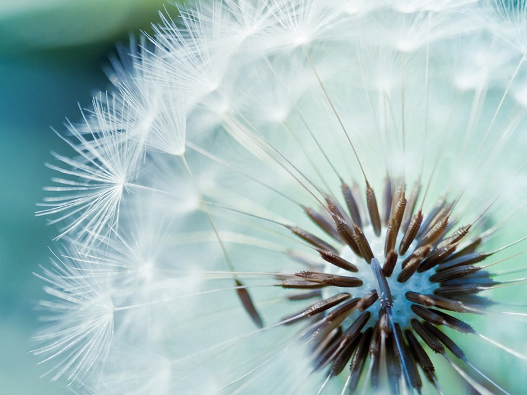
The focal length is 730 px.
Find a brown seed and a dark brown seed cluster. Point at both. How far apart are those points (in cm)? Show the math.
Brown seed: pixel (317, 308), depth ≈ 3.7 cm
Dark brown seed cluster: pixel (400, 262), depth ≈ 3.7 cm
Gap in the image plane ≈ 0.5 cm
Depth gap = 3.7 - 3.7 = 0.0 cm
Total distance = sqrt(gap in the image plane^2 + depth gap^2) = sqrt(0.5^2 + 0.0^2) = 0.5 cm
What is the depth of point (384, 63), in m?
0.038
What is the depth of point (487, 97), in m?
0.040
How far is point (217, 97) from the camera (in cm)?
3.9
